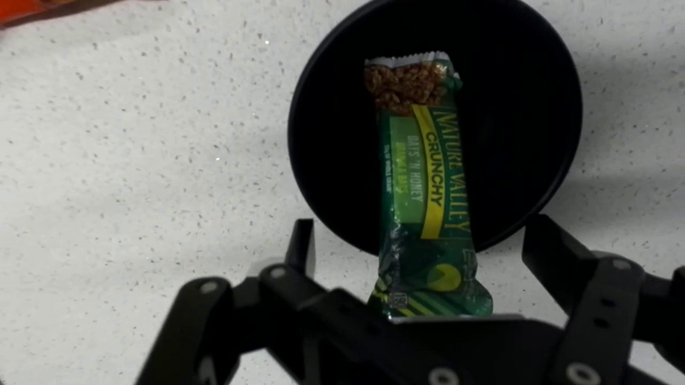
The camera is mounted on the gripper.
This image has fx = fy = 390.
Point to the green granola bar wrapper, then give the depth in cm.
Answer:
[423, 187], 16.9 centimeters
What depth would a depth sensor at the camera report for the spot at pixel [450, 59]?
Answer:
About 18.1 centimeters.
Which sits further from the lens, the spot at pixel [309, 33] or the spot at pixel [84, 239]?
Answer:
The spot at pixel [84, 239].
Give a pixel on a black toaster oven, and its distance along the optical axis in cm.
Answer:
Not in view.
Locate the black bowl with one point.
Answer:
[519, 107]
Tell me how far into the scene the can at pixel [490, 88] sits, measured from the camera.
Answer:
Not found.
